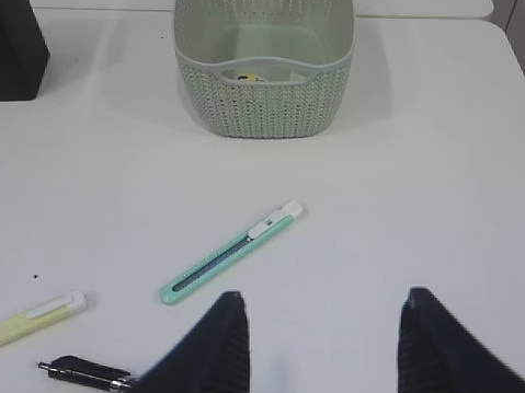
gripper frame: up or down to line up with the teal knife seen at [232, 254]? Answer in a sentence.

In the gripper's own frame, the vertical direction toward the teal knife seen at [232, 254] is down.

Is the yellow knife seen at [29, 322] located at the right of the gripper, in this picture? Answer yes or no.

No.

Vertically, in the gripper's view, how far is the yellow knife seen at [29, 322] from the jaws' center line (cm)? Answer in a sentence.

The yellow knife seen at [29, 322] is 15.4 centimeters down.

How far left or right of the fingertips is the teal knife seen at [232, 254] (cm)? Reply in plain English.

For the teal knife seen at [232, 254]: 6.2 centimeters to the left.

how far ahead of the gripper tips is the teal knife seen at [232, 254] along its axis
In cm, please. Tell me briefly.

About 25.1 centimeters.

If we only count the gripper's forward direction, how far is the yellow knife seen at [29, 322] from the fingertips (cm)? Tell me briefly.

19.8 centimeters.

